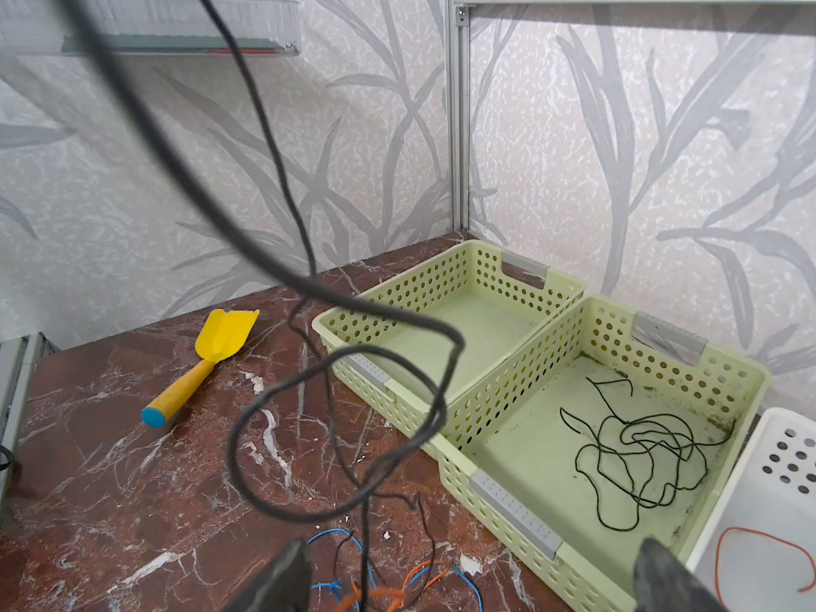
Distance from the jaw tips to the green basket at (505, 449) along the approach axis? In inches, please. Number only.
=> 10.8
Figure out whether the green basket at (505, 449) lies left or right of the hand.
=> right
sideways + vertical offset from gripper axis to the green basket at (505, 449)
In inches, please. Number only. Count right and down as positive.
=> [1.4, 8.7]
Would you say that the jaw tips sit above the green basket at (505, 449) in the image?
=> no
